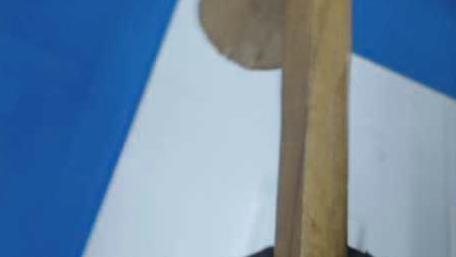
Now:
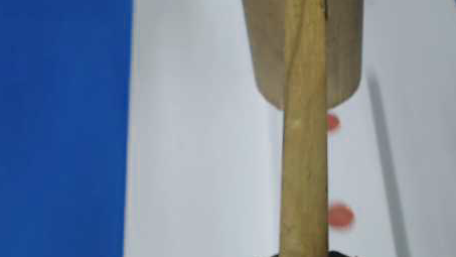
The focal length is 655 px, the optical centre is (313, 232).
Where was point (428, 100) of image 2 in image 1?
out of view
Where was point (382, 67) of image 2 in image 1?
[373, 207]
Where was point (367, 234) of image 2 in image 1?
out of view
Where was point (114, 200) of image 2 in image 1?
out of view
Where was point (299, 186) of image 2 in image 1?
moved
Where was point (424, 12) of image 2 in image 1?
[429, 164]
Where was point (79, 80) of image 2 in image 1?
[65, 114]
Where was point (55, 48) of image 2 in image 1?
[52, 70]
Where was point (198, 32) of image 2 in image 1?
[206, 106]
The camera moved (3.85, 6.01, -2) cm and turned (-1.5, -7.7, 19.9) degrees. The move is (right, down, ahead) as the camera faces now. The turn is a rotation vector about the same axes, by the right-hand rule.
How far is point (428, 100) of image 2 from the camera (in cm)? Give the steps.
Match in image 1: out of view, so can't triangulate
Depth by eye ≈ 41.8 cm
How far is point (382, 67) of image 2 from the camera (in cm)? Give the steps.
Match in image 1: (373, 207)
Lens distortion: small
Without the rotation = (373, 207) rotated by (1.5, 7.7, -19.9) degrees = (446, 155)
Shift in y = 155 - 67 = 88 px
Pixels from centre = 155 - 232 = -77 px
Depth = (focal length × move down - pixels from centre × move ahead) / shift = (655 × 6.01 - (-77) × (-2)) / 88 = (3936.55 - 154) / 88 = 3782.55 / 88 = 43.0 cm
